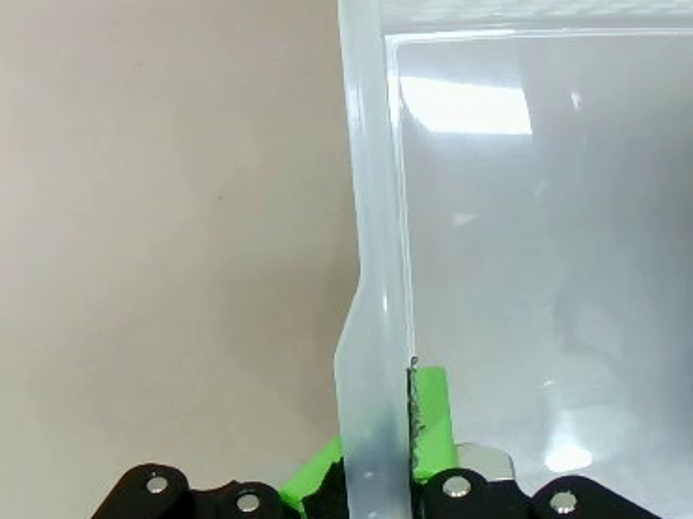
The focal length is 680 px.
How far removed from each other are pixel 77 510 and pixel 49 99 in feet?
0.592

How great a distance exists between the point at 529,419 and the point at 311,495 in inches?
4.76

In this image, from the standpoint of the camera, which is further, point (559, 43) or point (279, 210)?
point (279, 210)

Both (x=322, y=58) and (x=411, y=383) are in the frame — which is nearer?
(x=411, y=383)

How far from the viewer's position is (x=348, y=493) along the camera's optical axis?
12.7 cm

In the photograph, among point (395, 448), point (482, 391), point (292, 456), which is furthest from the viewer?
point (292, 456)

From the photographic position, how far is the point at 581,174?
185mm

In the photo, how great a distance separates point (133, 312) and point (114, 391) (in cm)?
3.7

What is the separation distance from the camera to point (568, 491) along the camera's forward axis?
101mm

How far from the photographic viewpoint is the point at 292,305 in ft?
0.780

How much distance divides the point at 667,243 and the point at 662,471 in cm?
8.5

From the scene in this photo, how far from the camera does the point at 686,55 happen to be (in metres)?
0.176

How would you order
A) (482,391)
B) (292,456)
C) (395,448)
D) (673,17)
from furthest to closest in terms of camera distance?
1. (292,456)
2. (482,391)
3. (673,17)
4. (395,448)

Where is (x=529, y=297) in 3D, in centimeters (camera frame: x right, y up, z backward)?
(5.5, -1.2, -19.7)

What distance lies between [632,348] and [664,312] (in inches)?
0.60

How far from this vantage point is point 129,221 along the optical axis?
23.5 centimetres

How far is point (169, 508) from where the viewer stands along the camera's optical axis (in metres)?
0.101

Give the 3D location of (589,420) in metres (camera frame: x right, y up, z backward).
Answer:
(0.079, -0.054, -0.209)

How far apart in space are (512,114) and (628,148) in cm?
3.7

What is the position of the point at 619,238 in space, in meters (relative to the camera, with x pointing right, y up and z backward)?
(0.081, 0.006, -0.190)

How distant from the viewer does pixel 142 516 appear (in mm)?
98

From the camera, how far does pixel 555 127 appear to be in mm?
182

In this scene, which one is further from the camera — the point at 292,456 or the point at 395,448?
the point at 292,456
